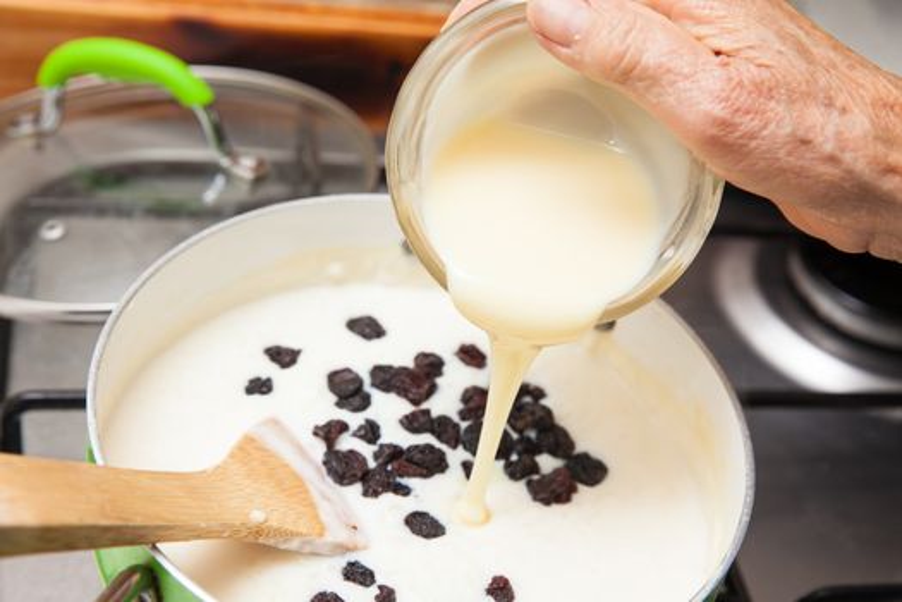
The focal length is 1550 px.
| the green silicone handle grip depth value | 69.0cm |
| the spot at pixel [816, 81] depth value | 49.9cm |
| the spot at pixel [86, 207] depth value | 71.2cm |
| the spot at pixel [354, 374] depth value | 60.6cm |
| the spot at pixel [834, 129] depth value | 50.0cm |
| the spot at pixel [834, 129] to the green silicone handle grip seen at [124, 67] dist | 33.3cm |
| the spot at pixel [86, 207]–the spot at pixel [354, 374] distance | 18.2cm |
